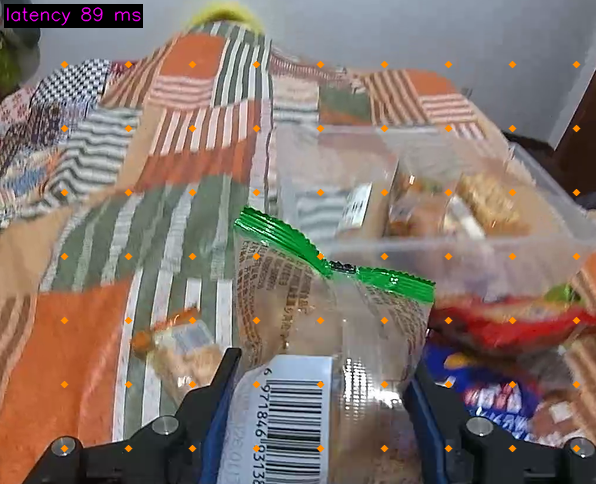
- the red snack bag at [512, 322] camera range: 151 mm
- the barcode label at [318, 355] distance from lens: 97 mm
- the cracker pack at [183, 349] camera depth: 203 mm
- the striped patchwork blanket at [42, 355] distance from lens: 217 mm
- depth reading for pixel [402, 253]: 199 mm
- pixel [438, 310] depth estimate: 211 mm
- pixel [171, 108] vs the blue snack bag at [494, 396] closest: the blue snack bag at [494, 396]
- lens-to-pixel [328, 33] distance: 1402 mm
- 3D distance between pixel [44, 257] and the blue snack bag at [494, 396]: 368 mm
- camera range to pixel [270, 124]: 538 mm
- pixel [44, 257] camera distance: 281 mm
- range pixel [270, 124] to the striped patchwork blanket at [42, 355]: 444 mm
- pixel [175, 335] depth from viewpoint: 209 mm
